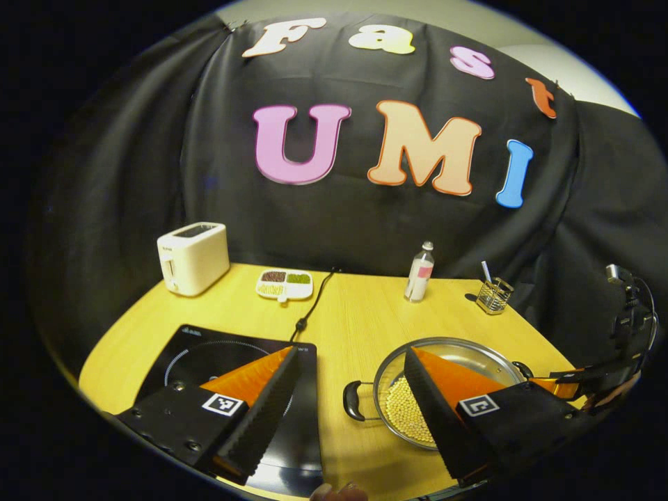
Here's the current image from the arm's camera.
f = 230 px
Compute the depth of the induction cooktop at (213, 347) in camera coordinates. 301 millimeters.
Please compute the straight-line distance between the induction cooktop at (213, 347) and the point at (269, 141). 646 millimeters.
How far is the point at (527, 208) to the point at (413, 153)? 495 millimeters.
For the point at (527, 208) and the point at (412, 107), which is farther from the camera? The point at (527, 208).
